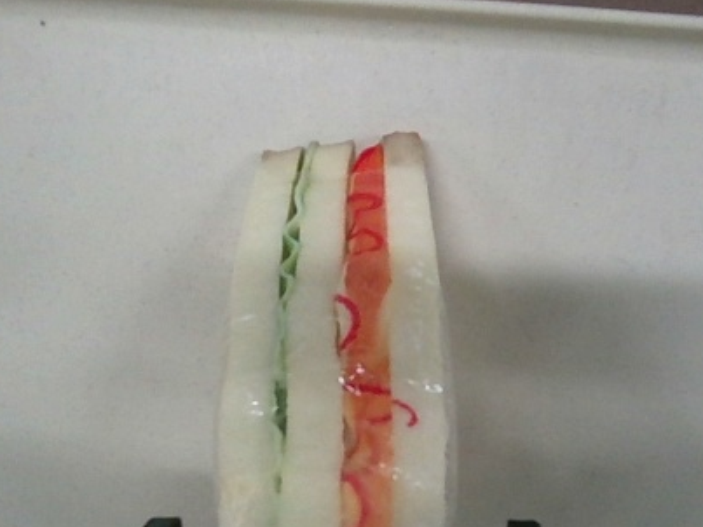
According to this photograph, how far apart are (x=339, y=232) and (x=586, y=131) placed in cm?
8.3

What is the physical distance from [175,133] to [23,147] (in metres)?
0.046

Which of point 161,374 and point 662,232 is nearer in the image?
point 662,232

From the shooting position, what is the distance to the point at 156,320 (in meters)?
0.215

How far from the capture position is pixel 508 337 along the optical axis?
20.5cm

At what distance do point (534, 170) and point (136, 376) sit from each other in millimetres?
139

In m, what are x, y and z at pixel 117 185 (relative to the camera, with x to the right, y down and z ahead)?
(-0.069, -0.023, 0.209)

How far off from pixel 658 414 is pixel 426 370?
0.107m

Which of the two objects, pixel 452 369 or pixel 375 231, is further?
pixel 452 369

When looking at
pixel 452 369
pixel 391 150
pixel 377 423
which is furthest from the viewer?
pixel 452 369

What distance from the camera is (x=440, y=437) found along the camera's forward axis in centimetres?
13.2

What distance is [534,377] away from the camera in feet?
0.674

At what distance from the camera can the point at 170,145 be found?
0.206 metres

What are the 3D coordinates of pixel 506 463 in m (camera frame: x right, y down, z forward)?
(0.050, 0.064, 0.210)

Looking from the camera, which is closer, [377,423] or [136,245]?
[377,423]

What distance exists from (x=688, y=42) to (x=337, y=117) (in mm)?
101

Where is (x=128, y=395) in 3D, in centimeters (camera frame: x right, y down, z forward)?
(-7.1, 4.3, 21.9)

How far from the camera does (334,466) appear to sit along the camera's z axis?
0.430ft

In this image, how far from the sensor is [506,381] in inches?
8.13

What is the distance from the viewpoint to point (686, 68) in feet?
0.619

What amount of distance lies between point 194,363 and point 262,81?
88 mm

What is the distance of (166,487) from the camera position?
0.730 feet

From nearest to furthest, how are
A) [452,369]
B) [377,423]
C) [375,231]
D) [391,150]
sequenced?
[377,423], [375,231], [391,150], [452,369]
